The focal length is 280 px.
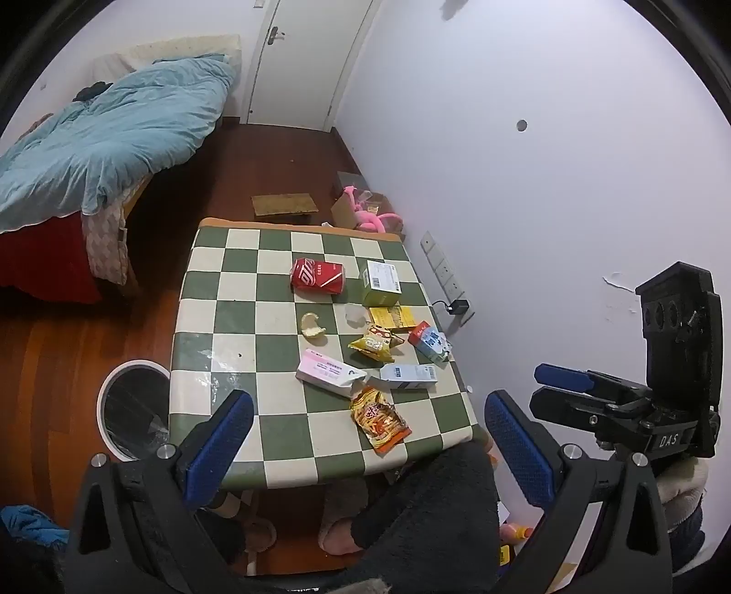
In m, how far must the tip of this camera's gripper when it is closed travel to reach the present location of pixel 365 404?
0.331

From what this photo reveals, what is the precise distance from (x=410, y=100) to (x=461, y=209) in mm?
855

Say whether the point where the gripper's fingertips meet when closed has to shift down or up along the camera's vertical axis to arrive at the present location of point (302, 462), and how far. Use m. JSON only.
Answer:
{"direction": "down", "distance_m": 0.188}

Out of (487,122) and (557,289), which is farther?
(487,122)

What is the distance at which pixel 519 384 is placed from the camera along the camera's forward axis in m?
0.808

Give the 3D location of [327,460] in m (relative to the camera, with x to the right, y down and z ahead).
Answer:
(-0.061, 0.225, 0.379)

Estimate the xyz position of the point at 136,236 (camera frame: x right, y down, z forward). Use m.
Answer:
(-1.112, -0.357, 0.970)

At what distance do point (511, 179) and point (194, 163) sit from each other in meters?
1.862

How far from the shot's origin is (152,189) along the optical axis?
1.173m

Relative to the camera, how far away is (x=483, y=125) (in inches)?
33.92

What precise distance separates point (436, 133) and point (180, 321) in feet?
4.248

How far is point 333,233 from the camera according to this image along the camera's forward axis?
69.6 cm

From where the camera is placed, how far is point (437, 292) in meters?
1.197

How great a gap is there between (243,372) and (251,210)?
1187 mm

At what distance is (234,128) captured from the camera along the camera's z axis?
195.8 centimetres

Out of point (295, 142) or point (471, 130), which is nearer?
point (471, 130)

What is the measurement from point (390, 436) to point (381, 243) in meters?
0.497

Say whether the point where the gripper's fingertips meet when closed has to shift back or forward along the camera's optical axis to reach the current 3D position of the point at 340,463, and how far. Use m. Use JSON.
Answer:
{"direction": "forward", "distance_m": 0.252}

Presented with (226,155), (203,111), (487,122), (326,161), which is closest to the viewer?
(487,122)

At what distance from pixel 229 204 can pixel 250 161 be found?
592mm

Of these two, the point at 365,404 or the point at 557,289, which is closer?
the point at 365,404

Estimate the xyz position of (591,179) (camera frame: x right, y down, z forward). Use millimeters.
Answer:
(620, -364, 532)

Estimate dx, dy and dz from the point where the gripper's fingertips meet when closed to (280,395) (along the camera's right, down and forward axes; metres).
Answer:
(-0.140, 0.099, 0.286)

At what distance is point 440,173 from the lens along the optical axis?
112.7 cm

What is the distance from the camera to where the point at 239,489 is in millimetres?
312

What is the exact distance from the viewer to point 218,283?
496mm

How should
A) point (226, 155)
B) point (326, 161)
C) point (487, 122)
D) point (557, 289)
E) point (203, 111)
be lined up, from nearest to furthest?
point (557, 289), point (487, 122), point (203, 111), point (226, 155), point (326, 161)
